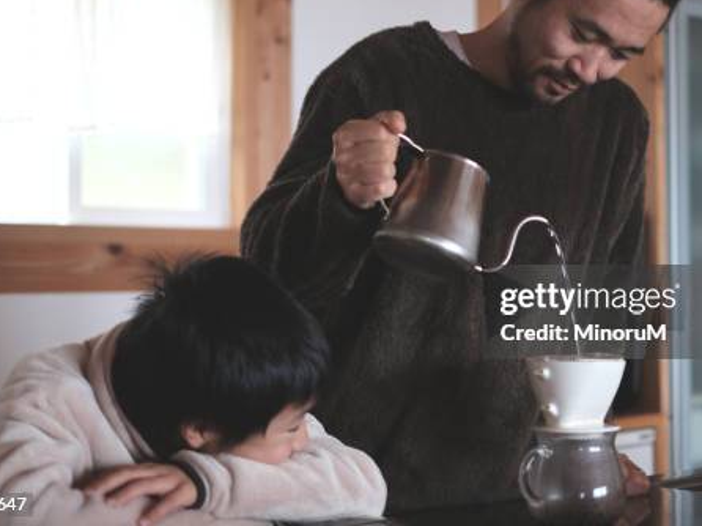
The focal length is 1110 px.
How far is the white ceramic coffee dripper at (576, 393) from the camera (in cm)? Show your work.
Edge pixels: (527, 366), (625, 366)
Real span: about 8.7 cm
Apparent span = 625 - 527 = 98 px
Distance = focal length * real span / apparent span = 1110 * 8.7 / 98 = 98.5 cm
